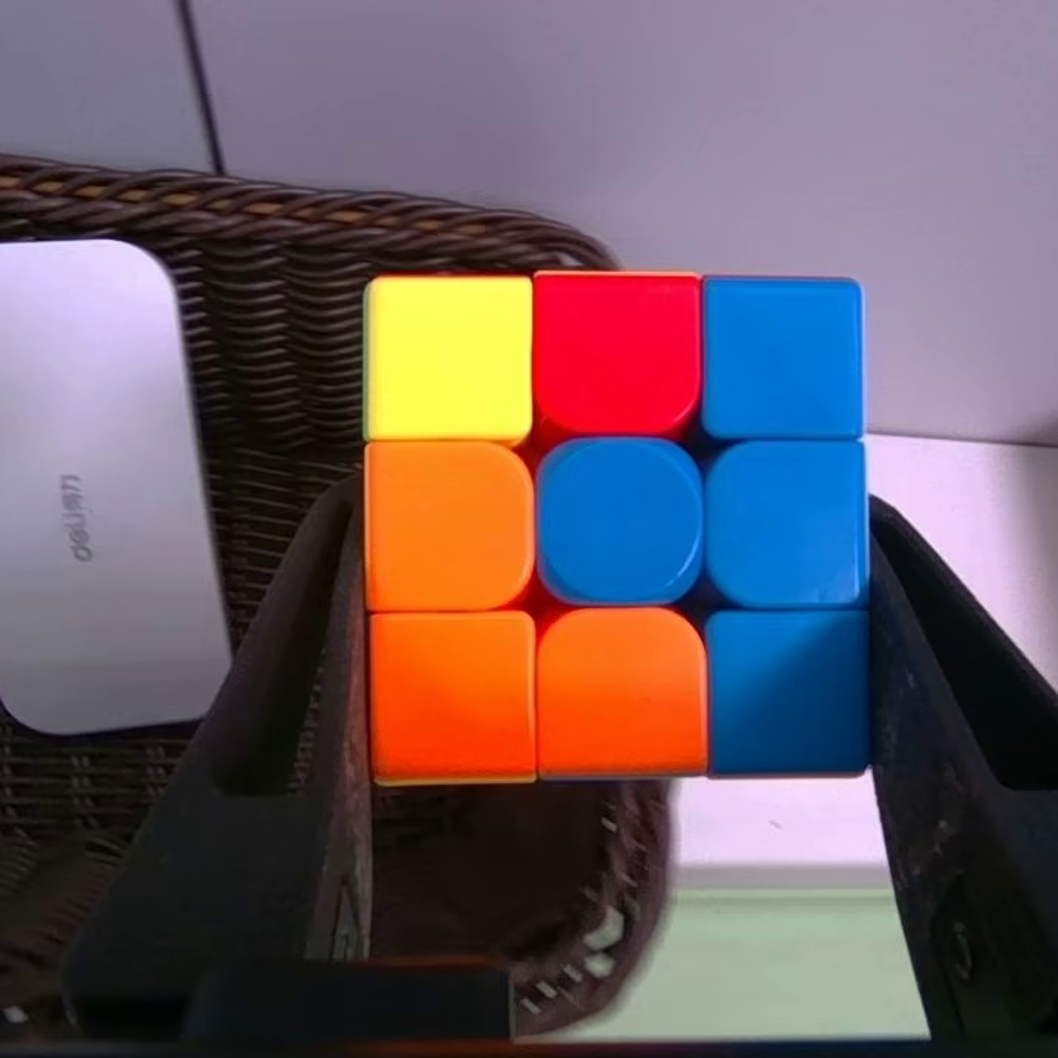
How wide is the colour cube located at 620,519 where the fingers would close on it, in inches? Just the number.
2.3

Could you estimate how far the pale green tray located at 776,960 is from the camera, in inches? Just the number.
11.5

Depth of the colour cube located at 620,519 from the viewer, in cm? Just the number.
10.8

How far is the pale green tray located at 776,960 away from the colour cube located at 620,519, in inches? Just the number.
9.3

